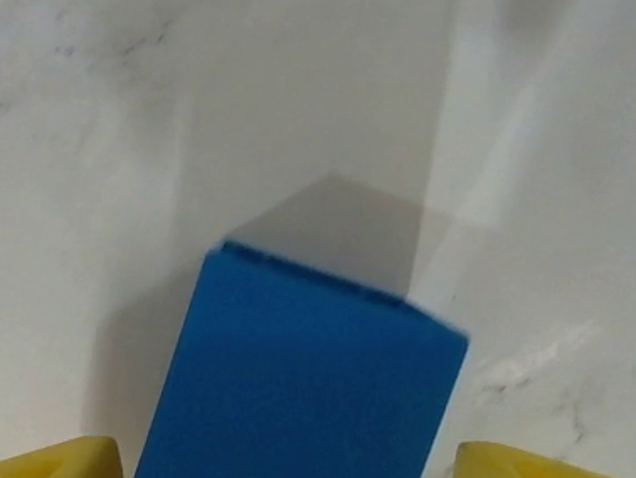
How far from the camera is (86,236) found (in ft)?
0.330

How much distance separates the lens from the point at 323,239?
0.105m

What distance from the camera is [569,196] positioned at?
4.27 inches

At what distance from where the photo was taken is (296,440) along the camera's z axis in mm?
73

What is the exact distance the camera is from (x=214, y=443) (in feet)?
0.238

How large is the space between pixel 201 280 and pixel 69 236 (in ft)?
0.125

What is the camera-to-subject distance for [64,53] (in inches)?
3.89

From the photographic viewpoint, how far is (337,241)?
105 millimetres

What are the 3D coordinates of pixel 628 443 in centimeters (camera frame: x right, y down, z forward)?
(5.2, 3.4, 11.2)

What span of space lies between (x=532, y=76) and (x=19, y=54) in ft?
0.261

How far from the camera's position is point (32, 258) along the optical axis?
0.100 meters

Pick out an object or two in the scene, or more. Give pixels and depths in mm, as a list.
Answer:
- blue lego (293, 423): 73 mm

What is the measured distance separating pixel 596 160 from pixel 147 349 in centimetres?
7.8

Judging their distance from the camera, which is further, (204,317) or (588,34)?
(588,34)

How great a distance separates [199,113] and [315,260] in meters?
0.029

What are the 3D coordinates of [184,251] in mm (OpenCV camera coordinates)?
(-21, 2, 102)

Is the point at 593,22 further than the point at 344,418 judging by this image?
Yes

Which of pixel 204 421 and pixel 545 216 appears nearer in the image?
pixel 204 421
